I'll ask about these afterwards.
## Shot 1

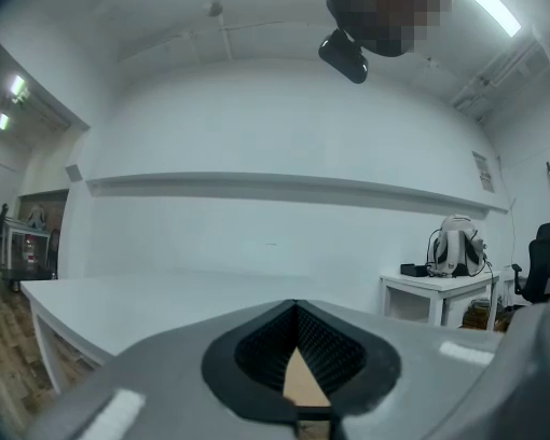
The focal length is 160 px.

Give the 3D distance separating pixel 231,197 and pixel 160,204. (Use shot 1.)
63.0 cm

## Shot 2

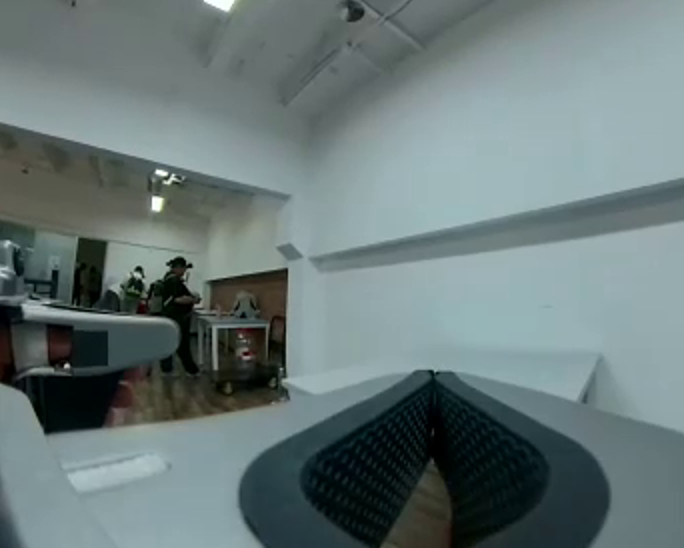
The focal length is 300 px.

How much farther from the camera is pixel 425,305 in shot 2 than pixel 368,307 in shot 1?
83.3 cm

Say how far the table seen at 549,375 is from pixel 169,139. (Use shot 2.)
316.5 cm

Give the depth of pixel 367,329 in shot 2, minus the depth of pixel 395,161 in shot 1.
136.7 cm

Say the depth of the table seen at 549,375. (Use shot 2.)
88.3 cm

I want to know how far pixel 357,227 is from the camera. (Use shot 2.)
236.8 cm

